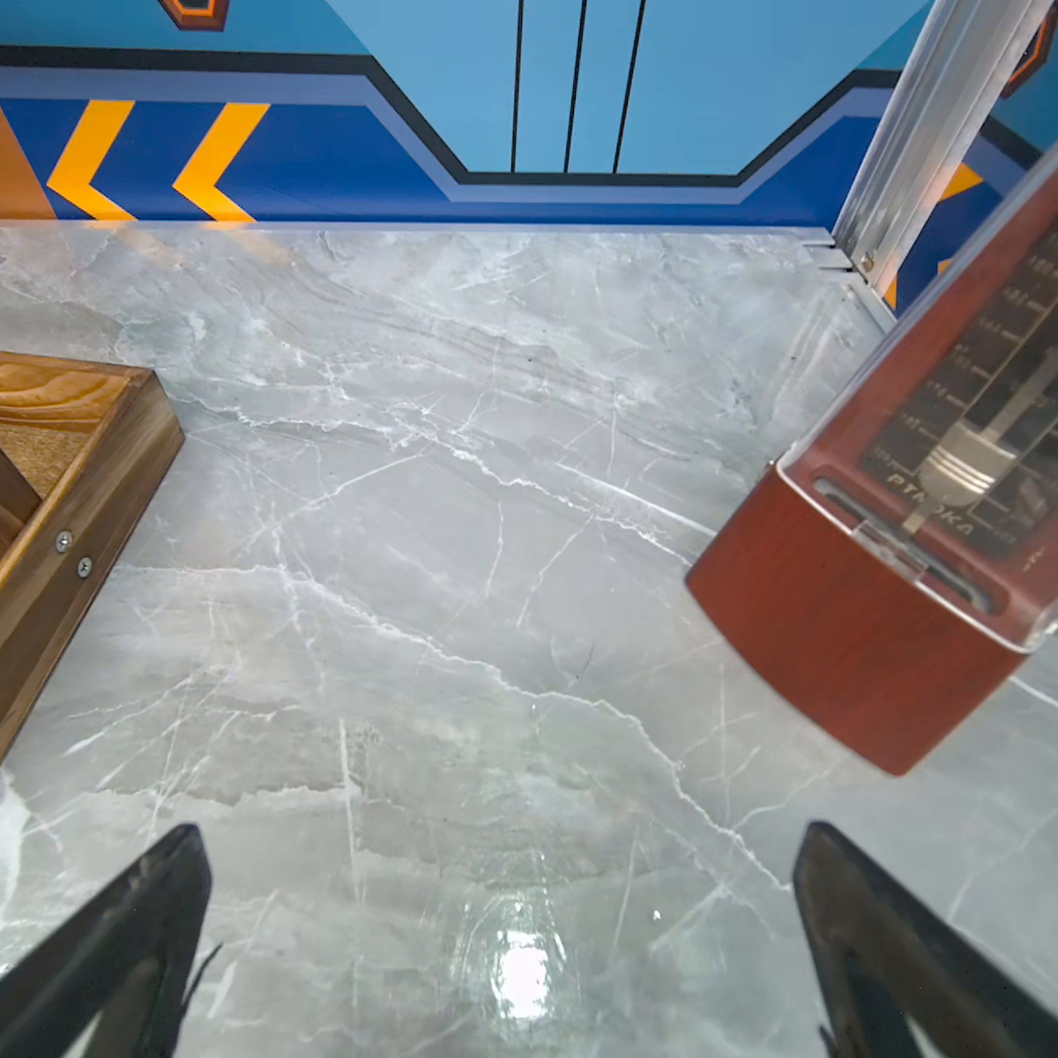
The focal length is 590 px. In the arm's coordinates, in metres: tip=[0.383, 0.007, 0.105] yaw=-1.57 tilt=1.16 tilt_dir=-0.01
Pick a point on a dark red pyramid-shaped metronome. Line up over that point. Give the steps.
Dark red pyramid-shaped metronome: at (866, 659)
Going straight down, the gripper lands at: (492, 935)
Error right in the picture ~ 0.112 m
Error up in the picture ~ 0.063 m
Picture right, in the arm's axes = (cos(yaw), sin(yaw)) = (cos(-1.57), sin(-1.57)) = (0.001, -1.000)
Picture up, in the arm's axes = (-sin(yaw), cos(yaw)) = (1.000, 0.001)
Move = error right * picture right + error up * picture up = 0.112 * (0.001, -1.000) + 0.063 * (1.000, 0.001) = (0.063, -0.112) m
New position = tip + move = (0.383, 0.007) + (0.063, -0.112) = (0.446, -0.105) m
Distance to move = sqrt(0.063**2 + (-0.112)**2) = 0.129 m
Lined up to begin with (within 0.02 m)? 0.129 >= 0.02, so no
